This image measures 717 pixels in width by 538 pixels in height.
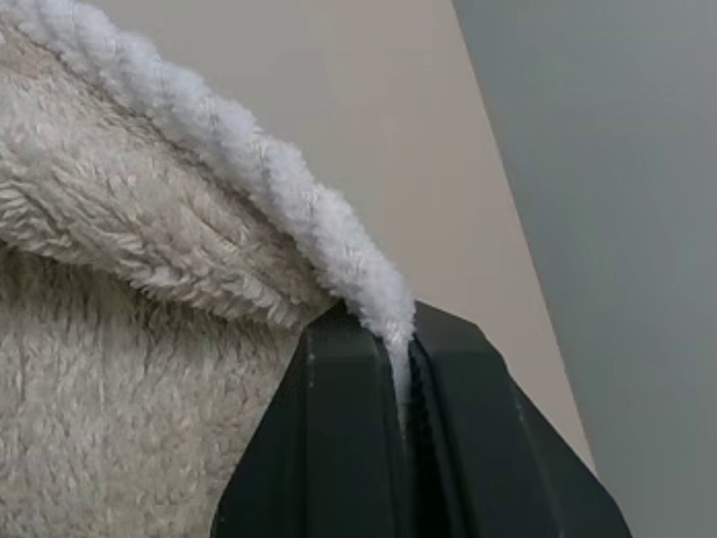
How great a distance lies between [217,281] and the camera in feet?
0.293

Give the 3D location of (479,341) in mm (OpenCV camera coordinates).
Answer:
(12, 7, 83)

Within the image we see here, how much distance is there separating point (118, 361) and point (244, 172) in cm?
2.8

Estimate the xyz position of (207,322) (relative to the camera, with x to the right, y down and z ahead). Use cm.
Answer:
(-1.8, 0.6, 9.7)

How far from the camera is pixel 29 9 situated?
0.324 ft

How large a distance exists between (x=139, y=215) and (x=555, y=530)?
5.0cm

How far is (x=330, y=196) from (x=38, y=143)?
3.2cm

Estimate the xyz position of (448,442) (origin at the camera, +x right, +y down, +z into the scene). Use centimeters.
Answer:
(0.8, 1.5, 7.1)

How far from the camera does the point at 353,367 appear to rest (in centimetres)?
7.7

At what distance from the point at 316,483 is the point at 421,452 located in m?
0.014

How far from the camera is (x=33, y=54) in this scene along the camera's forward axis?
95 millimetres

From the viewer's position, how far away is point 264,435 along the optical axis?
0.235ft

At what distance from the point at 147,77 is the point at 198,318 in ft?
0.097

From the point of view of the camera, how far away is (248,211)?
0.091m

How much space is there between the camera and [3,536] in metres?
0.092

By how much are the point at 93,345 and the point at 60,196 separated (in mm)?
21

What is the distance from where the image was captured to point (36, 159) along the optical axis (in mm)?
83

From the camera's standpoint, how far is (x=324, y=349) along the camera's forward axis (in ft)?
0.261

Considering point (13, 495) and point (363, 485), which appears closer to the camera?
point (363, 485)
